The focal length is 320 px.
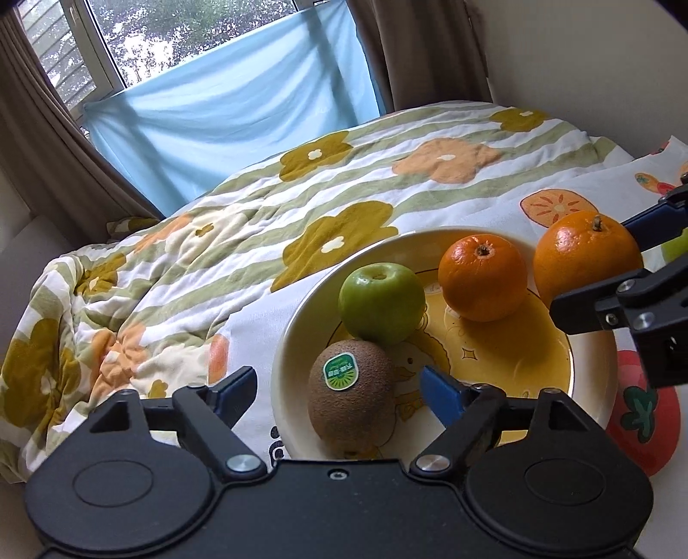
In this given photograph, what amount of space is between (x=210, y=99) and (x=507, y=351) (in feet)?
4.881

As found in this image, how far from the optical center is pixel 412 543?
1.60 inches

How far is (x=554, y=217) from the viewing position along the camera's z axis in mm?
246

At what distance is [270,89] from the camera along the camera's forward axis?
3.896 feet

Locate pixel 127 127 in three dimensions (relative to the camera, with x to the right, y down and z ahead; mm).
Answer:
(-969, -782, 1077)

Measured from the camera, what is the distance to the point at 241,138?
129.3cm

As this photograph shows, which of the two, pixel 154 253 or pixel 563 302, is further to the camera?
pixel 154 253

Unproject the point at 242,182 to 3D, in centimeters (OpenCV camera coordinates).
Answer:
(-34.3, -41.2, 105.8)

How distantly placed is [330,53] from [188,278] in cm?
117.6

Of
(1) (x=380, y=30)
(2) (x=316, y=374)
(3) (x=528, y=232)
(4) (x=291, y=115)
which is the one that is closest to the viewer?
(2) (x=316, y=374)

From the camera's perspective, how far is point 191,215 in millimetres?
977

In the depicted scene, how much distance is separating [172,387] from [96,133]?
1.351 m

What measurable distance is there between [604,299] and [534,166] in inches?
29.23

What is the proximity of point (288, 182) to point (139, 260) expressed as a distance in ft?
1.771

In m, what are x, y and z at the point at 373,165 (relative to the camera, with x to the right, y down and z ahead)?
(0.097, -0.373, 0.846)

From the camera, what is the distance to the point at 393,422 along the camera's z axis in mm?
164

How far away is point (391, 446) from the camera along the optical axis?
0.530 feet

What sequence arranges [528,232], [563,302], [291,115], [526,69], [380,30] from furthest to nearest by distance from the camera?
[291,115]
[380,30]
[526,69]
[528,232]
[563,302]

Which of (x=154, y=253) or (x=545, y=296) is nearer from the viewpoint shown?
(x=545, y=296)

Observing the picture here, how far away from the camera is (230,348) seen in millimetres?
262

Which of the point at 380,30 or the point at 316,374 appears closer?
the point at 316,374

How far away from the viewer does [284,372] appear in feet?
0.611

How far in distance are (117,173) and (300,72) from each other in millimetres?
953
